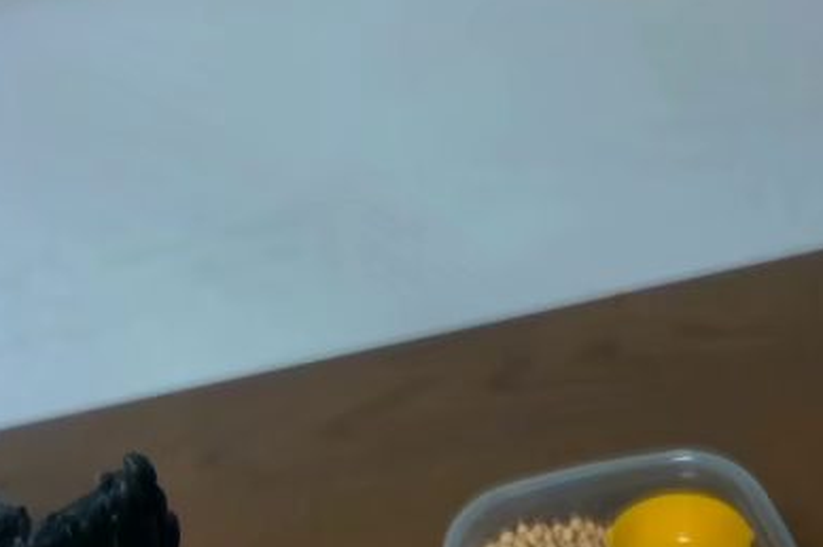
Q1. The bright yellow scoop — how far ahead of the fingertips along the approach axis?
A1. 0.17m more.

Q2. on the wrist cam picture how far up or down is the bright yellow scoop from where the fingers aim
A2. I'd say 0.18m down.

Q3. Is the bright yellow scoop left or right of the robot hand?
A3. That's right.

